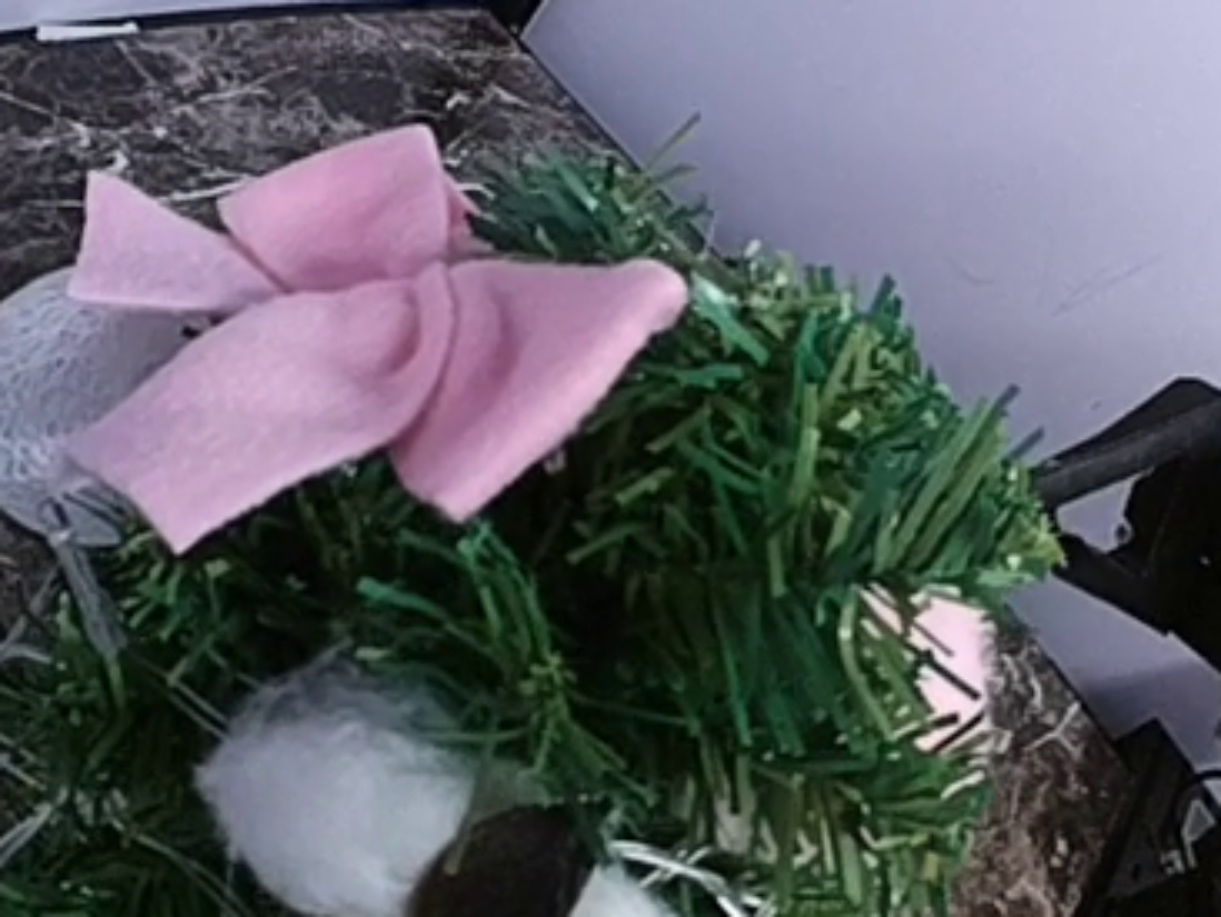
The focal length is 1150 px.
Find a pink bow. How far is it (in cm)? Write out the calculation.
Pixel: (361, 341)
Edge pixels: (181, 350), (685, 296)
Apparent span = sqrt((685 - 181)^2 + (350 - 296)^2) = 507 px
Physical span: about 6.4 cm
Depth = focal length * physical span / apparent span = 1150 * 6.4 / 507 = 14.5 cm
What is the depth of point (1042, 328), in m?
0.69
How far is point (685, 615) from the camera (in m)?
0.15
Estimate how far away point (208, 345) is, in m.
0.14
